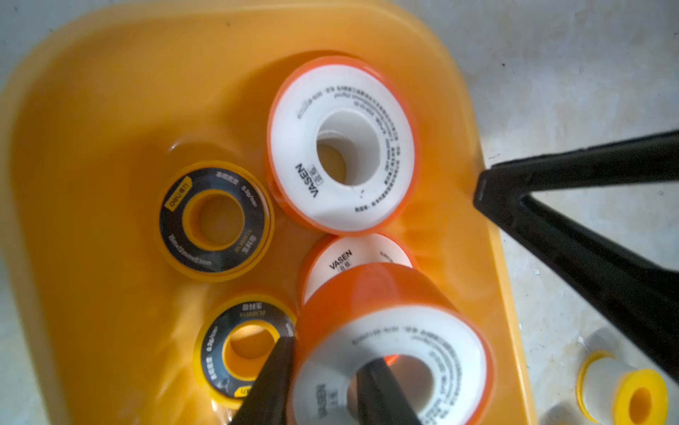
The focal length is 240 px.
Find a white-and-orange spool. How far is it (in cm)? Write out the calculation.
Position in the image: (338, 107)
Endpoints: (268, 144), (418, 147)
Apparent span = √((418 − 268)² + (147 − 144)²) = 150 px
True span ≈ 6.7 cm
Depth = focal length × true span / apparent span = 240 × 6.7 / 150 = 10.7 cm
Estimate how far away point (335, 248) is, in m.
0.125
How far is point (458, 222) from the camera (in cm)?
11.2
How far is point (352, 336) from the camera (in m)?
0.069
